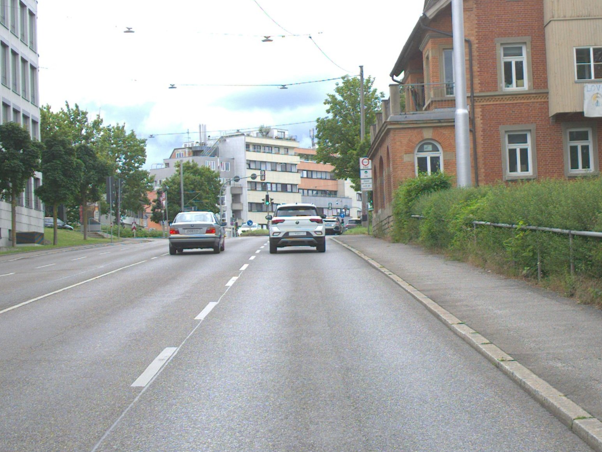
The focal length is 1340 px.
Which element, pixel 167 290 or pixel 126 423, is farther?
pixel 167 290

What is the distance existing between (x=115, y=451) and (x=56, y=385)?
126 inches

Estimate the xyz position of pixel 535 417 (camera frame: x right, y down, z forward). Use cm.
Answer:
(165, 134, 940)

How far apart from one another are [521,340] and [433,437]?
5.17m

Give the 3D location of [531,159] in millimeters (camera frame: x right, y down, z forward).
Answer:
(8743, -2497, 50518)

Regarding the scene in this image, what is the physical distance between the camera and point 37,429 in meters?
9.12

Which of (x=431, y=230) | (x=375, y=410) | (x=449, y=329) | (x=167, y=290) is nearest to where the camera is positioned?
(x=375, y=410)

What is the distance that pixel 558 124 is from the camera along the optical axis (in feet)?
165

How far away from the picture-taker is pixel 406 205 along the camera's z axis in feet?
161

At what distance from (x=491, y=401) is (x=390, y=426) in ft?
4.38

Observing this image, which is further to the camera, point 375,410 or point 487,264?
point 487,264

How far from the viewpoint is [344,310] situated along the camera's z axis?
18.5 meters

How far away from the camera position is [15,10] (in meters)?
76.4

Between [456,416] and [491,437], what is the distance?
87cm

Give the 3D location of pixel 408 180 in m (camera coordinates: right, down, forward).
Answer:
(4.05, -1.70, 50.28)

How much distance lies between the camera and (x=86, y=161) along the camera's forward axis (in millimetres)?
76240

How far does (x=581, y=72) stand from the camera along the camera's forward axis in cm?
4913

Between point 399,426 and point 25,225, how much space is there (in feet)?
191

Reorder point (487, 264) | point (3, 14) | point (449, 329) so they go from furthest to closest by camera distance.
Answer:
point (3, 14)
point (487, 264)
point (449, 329)

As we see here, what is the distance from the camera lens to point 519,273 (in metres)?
23.5

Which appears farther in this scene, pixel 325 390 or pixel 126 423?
pixel 325 390

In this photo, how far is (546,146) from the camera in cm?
5038

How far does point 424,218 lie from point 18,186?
2903 cm
